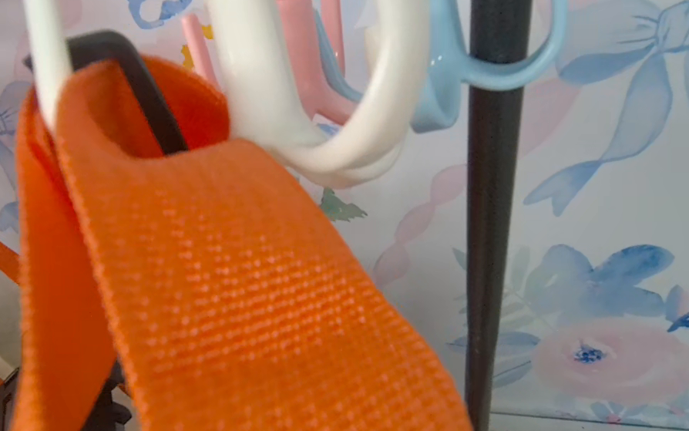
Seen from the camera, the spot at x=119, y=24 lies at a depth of 40.4cm.
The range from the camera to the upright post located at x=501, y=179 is 16.8cm.
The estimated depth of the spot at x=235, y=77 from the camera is 10.5cm.
